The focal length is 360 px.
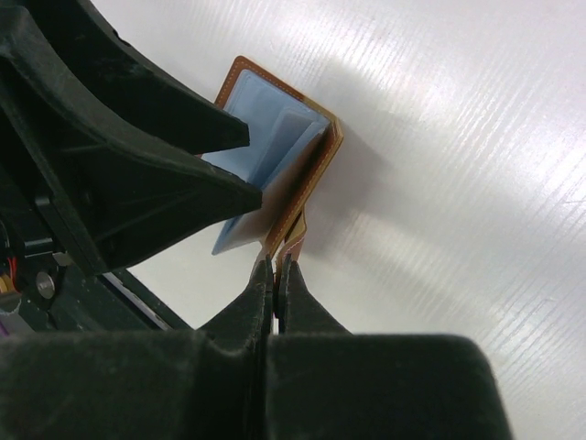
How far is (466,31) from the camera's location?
0.635 feet

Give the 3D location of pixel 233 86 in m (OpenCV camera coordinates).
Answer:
(-0.043, -0.094, 0.250)

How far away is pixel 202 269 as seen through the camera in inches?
11.69

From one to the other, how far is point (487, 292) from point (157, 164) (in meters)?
0.191

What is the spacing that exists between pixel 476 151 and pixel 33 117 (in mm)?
202

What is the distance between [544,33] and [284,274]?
18.1 centimetres

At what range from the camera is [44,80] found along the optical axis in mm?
93

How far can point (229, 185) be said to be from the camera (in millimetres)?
163

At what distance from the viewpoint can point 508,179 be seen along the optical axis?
19.6 cm

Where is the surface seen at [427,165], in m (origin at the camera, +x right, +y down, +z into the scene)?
(0.078, -0.033, 0.212)

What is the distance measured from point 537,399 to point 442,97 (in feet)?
0.602

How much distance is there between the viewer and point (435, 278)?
22.0 cm

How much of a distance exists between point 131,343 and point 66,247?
0.127 meters

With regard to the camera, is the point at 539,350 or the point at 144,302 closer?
the point at 539,350

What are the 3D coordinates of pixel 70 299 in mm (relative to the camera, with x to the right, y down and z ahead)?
(-240, 82, 378)

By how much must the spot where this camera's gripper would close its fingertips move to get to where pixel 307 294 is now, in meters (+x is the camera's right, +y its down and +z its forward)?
(0.009, 0.002, -0.043)

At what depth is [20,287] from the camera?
404 mm

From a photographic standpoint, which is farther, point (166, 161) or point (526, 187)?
point (526, 187)

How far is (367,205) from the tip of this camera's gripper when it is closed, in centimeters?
10.1

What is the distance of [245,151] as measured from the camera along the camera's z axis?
0.795ft

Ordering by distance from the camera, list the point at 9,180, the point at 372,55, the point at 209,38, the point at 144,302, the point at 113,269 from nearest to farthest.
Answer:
the point at 9,180 < the point at 113,269 < the point at 372,55 < the point at 209,38 < the point at 144,302

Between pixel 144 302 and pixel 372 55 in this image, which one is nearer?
pixel 372 55

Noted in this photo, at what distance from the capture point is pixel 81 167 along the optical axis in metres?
0.123

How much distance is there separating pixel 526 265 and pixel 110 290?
1.158ft

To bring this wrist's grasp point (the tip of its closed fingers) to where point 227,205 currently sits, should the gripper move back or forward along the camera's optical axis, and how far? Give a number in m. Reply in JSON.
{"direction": "forward", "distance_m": 0.021}

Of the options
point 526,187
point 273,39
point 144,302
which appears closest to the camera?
point 526,187

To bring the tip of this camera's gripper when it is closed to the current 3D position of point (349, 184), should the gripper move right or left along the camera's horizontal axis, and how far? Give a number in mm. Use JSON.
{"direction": "right", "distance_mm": 41}
